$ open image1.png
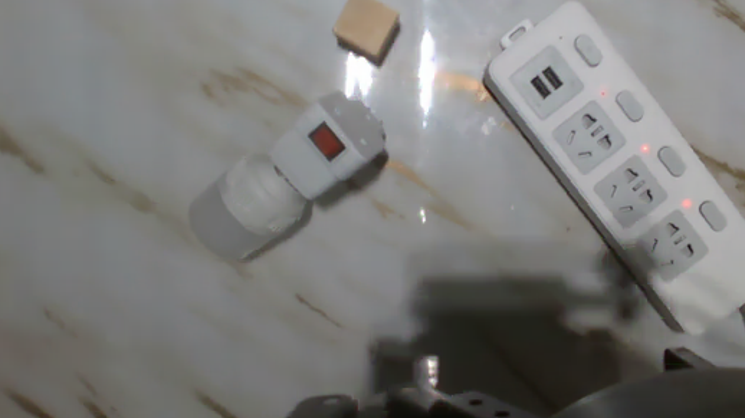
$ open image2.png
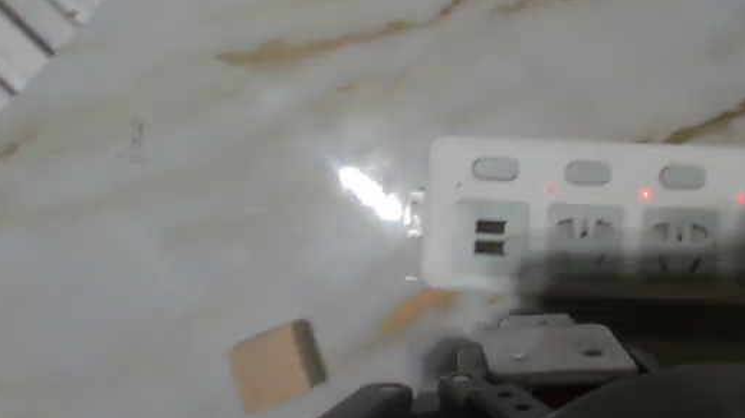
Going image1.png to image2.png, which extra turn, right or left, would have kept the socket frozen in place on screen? left
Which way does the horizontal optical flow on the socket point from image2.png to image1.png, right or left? right
